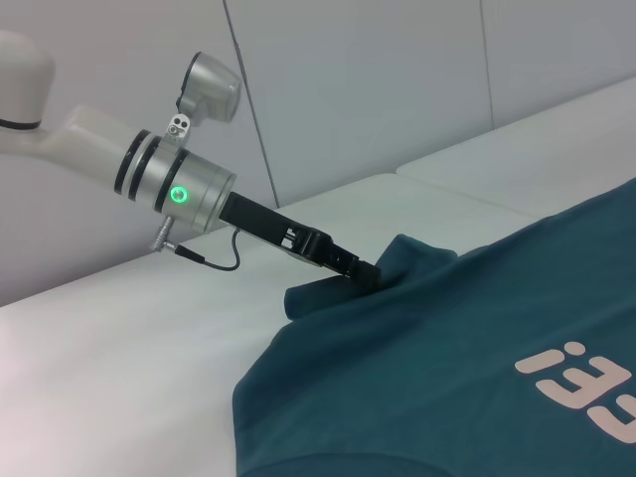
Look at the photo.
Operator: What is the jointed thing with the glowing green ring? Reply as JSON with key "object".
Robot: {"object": "robot arm"}
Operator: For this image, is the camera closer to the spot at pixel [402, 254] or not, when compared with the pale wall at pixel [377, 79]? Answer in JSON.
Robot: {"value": true}
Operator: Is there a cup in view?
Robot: No, there is no cup in view.
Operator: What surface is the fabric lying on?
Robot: A smooth white tabletop
